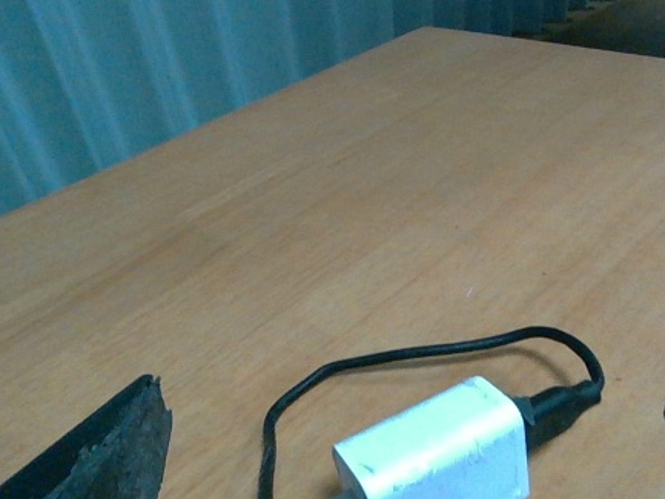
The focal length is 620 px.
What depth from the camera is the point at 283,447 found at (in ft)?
0.69

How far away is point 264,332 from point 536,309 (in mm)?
114

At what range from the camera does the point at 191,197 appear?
1.279 feet

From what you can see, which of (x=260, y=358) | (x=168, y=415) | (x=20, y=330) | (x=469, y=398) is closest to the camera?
(x=168, y=415)

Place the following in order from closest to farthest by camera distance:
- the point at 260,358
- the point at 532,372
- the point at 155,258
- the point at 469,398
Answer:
the point at 469,398 → the point at 532,372 → the point at 260,358 → the point at 155,258

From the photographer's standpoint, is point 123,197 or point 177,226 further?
point 123,197

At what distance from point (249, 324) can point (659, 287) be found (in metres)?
0.17

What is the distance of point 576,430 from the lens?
193 millimetres

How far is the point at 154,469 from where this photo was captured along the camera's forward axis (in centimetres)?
9.8

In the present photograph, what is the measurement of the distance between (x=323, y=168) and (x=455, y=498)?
26.8 cm

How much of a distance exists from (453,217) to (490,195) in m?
0.03

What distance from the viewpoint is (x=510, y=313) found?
0.25 m

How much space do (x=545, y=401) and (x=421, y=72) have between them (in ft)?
1.28

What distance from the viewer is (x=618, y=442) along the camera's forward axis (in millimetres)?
187

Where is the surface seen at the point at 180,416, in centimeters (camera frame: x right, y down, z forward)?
(-5.7, 6.3, 23.0)

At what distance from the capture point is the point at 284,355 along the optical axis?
0.25m

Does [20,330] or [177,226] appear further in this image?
[177,226]

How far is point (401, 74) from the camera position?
0.52 metres

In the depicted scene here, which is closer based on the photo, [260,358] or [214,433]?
[214,433]

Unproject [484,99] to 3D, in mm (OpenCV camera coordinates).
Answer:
(109, -108, 442)

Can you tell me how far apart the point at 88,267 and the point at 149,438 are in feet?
0.86

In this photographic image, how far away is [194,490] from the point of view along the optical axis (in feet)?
0.66

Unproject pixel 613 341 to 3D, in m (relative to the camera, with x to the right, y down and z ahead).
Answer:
(0.105, 0.034, 0.224)
